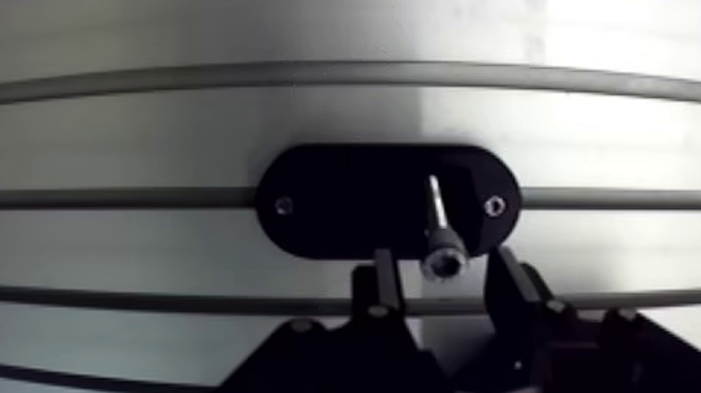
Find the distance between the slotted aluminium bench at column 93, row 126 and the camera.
Roughly 21.9 cm
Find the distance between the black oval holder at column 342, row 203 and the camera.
Roughly 21.7 cm
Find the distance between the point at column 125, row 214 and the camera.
Roughly 23.0 cm
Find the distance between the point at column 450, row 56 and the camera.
Roughly 20.9 cm
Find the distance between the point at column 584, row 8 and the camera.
Roughly 20.2 cm
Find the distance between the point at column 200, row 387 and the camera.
Roughly 26.1 cm
